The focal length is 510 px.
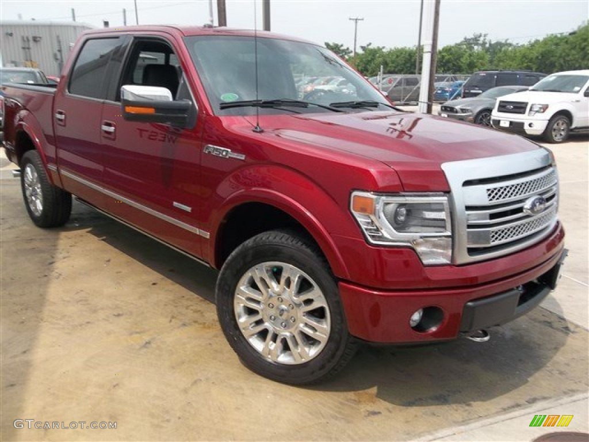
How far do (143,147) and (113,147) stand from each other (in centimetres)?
48

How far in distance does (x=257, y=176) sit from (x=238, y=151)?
224 millimetres

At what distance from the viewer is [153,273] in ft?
14.2

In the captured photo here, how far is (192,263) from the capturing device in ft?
15.3

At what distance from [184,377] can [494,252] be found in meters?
1.79

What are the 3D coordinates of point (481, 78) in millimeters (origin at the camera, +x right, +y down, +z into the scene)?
(7223, -5509, 19672)

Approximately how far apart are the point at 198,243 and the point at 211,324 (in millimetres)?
603

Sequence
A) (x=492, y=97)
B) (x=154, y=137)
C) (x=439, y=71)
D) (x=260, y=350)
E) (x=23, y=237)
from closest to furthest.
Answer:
(x=260, y=350) → (x=154, y=137) → (x=23, y=237) → (x=492, y=97) → (x=439, y=71)

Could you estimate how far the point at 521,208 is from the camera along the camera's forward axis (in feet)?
8.41

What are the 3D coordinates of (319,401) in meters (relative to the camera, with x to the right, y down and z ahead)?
(0.13, 0.96, 2.71)

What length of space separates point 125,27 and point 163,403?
3.01 m

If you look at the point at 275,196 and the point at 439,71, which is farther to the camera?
the point at 439,71

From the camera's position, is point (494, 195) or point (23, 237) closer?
point (494, 195)

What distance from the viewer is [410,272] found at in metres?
2.28

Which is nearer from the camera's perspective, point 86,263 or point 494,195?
point 494,195

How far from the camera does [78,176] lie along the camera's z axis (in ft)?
14.8

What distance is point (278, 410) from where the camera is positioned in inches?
103

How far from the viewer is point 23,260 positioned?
14.9 feet

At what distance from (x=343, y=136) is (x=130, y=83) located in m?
2.06

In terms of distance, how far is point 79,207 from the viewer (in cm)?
652

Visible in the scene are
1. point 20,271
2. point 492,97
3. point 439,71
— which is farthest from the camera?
point 439,71

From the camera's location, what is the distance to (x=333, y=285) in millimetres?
2463

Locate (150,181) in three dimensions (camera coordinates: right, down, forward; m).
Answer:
(-1.01, -0.28, 3.57)
